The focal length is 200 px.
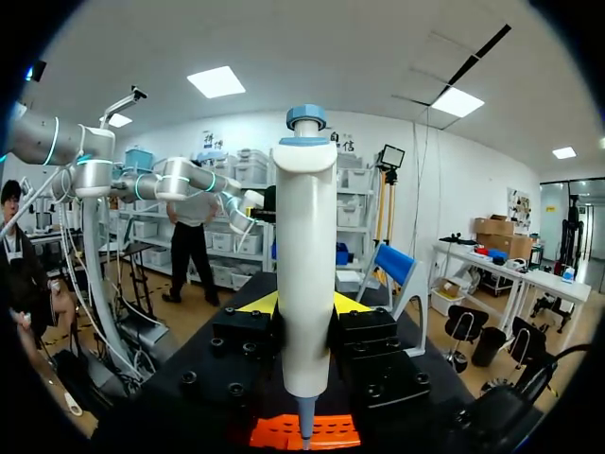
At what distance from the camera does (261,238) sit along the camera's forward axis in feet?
7.897

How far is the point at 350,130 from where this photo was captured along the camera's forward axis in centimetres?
264.3

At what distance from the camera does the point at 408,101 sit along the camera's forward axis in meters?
2.044

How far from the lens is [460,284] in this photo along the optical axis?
6.766ft

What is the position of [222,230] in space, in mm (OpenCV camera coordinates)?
(-1197, 132, 2674)

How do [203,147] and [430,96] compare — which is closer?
[430,96]

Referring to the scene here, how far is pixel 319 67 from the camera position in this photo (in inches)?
65.75

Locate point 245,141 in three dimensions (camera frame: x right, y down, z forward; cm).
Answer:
(-92.3, -120.0, 274.6)

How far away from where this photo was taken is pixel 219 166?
2249 mm

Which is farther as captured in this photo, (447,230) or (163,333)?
(447,230)

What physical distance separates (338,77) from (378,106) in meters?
0.834

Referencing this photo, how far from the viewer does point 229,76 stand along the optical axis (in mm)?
1717

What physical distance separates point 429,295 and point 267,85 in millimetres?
3614

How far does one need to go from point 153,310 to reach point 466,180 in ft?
15.666

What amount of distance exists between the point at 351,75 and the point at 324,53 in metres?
0.455

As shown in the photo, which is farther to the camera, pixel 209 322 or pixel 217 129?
pixel 217 129

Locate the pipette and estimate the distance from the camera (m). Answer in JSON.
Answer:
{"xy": [306, 273], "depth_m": 0.095}

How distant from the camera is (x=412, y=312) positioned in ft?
6.426
